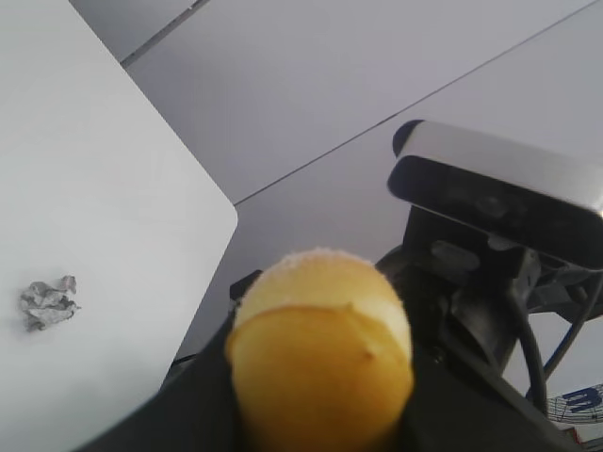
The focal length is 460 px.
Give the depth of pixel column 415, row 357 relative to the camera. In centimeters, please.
8.8 cm

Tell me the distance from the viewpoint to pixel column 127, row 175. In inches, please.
22.7 in

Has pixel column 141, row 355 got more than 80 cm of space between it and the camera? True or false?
false

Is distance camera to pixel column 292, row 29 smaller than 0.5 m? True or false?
false

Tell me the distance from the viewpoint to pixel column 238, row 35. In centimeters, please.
87.0 cm

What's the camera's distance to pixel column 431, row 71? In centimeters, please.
86.3 cm

